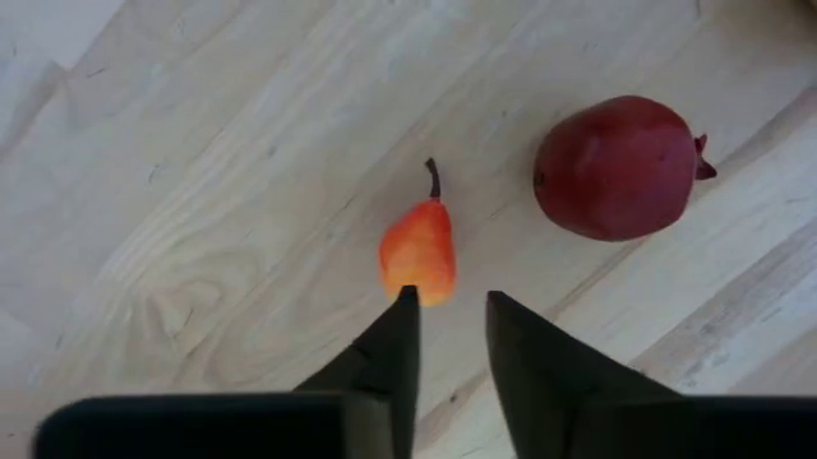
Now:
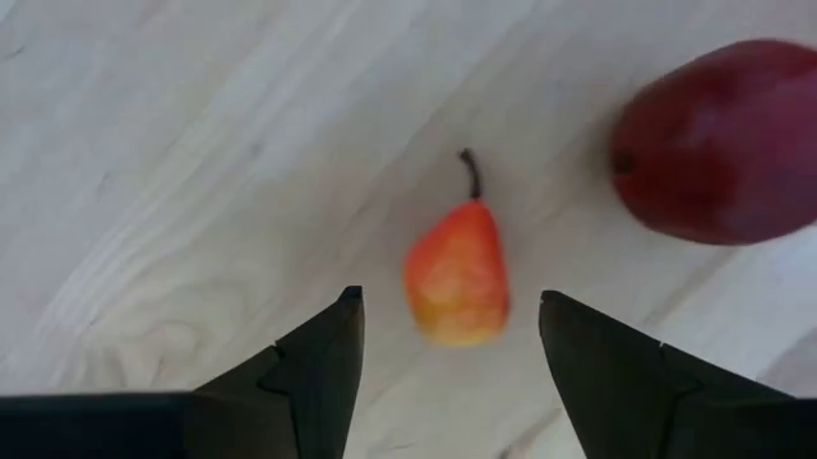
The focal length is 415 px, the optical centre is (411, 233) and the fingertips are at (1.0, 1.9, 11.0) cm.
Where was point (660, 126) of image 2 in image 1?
[562, 154]
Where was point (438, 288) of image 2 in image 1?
[403, 263]
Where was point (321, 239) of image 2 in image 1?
[317, 222]
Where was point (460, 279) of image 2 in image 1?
[420, 258]
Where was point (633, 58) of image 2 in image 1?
[562, 93]
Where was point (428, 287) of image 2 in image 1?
[396, 262]
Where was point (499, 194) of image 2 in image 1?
[453, 194]
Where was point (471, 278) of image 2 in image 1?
[429, 257]
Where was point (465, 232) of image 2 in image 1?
[425, 223]
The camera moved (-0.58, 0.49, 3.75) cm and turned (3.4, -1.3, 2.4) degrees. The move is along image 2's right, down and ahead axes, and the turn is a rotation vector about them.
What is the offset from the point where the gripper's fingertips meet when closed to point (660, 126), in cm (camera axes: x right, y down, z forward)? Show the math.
Match in image 1: (562, 154)
Lens distortion: small
Without the rotation = (562, 154) rotated by (-3.4, 1.3, -2.4) degrees = (568, 172)
Shift in x = 568 - 660 = -92 px
Pixels from centre = 568 - 411 = 157 px
Depth = (focal length * move right - pixels from centre * move ahead) / shift = (415 * (-0.58) - 157 * 3.75) / (-92) = (-240.7 - 588.75) / (-92) = -829.45 / (-92) = 9.0 cm
Right of the camera = (x - centre x) * depth / focal length = (660 - 411) * 9.0 / 415 = 5.4 cm
Down from the camera = (y - centre y) * depth / focal length = (126 - 233) * 9.0 / 415 = -2.3 cm
From the fingertips = (right, down, depth) - fingertips = (5.4, -2.3, 9.0) - (1.0, 1.9, 11.0) = (4.4, -4.2, -2.0) cm
If I closed now, would that point be between the fingertips? no
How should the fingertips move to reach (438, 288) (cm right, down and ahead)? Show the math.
Match in image 1: (403, 263)
Lens distortion: small
Without the rotation = (403, 263) rotated by (-3.4, 1.3, -2.4) degrees = (414, 288)
Shift in x = 414 - 438 = -24 px
Pixels from centre = 414 - 411 = 3 px
Depth = (focal length * move right - pixels from centre * move ahead) / shift = (415 * (-0.58) - 3 * 3.75) / (-24) = (-240.7 - 11.25) / (-24) = -251.95 / (-24) = 10.5 cm
Right of the camera = (x - centre x) * depth / focal length = (438 - 411) * 10.5 / 415 = 0.7 cm
Down from the camera = (y - centre y) * depth / focal length = (288 - 233) * 10.5 / 415 = 1.4 cm
From the fingertips = (right, down, depth) - fingertips = (0.7, 1.4, 10.5) - (1.0, 1.9, 11.0) = (-0.3, -0.5, -0.5) cm
If I closed now, would that point be between the fingertips? yes
